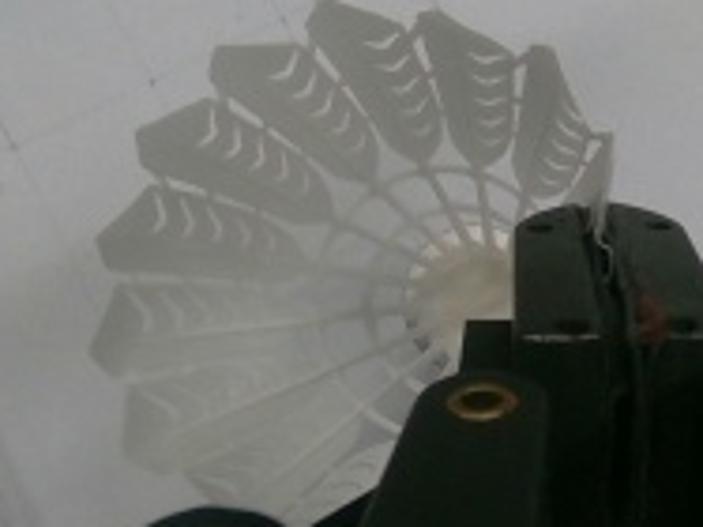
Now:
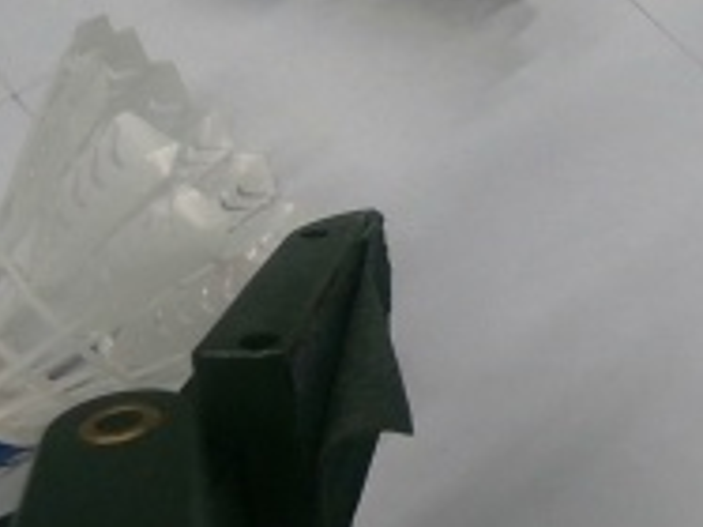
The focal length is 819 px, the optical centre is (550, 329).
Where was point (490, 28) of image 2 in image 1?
out of view
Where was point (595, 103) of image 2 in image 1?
out of view
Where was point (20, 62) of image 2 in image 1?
out of view
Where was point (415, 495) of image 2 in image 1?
out of view
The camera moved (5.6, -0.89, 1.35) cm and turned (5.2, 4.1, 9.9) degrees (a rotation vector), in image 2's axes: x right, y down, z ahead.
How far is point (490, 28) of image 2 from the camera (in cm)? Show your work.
In image 1: out of view, so can't triangulate
Depth ≈ 18.9 cm
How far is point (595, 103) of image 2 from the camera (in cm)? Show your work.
In image 1: out of view, so can't triangulate
Depth ≈ 18.4 cm
